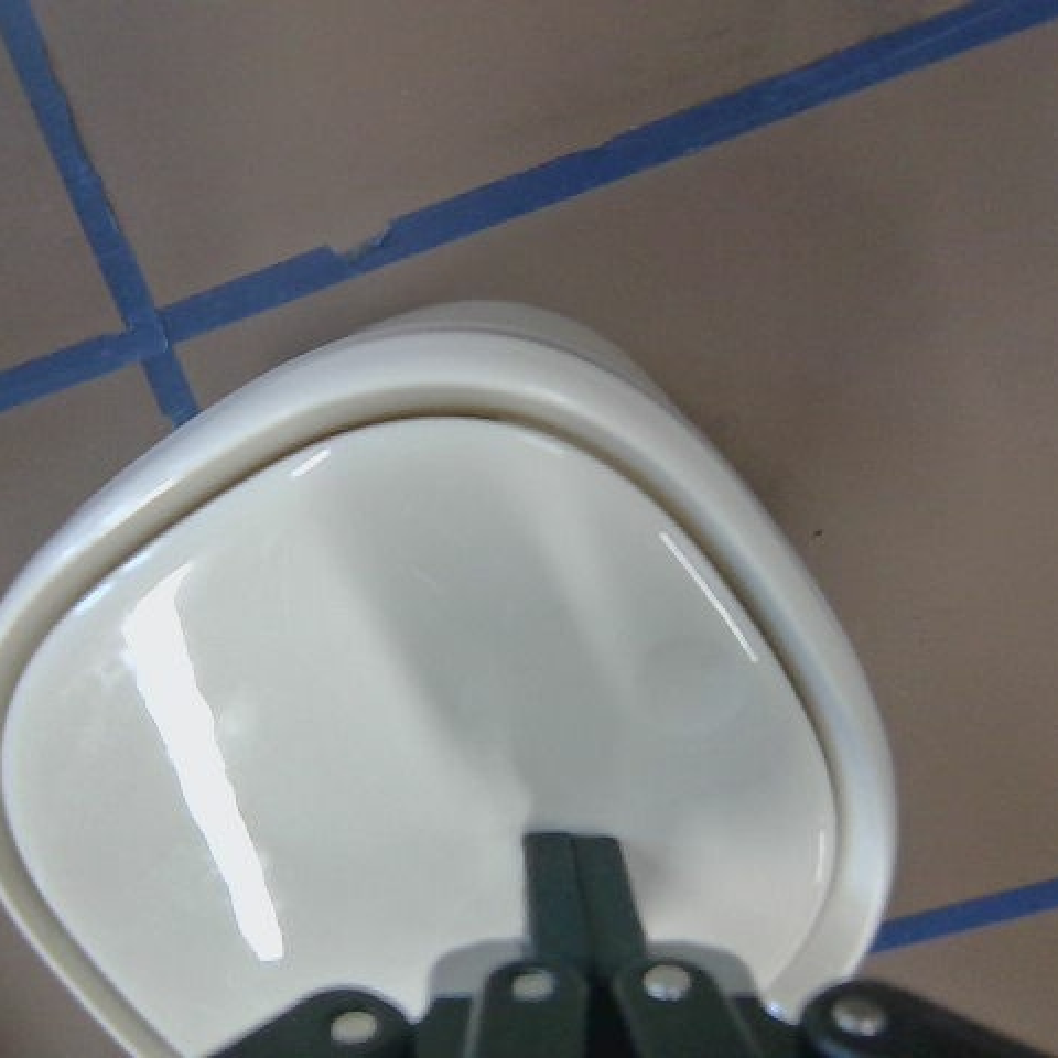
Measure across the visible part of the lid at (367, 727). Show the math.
Real size ≈ 12.0 cm
Edges: (1, 768), (789, 682)
Size in the image = sqrt((789 - 1)^2 + (768 - 682)^2) = 793 px
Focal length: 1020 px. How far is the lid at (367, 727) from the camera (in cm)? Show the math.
Depth = focal length * real size / size in the image = 1020 * 12.0 / 793 = 15.4 cm
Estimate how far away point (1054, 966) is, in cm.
30.4
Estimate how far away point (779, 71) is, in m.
0.239
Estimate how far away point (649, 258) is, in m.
0.253
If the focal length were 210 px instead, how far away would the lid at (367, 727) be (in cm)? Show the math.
Depth = focal length * real size / size in the image = 210 * 12.0 / 793 = 3.2 cm
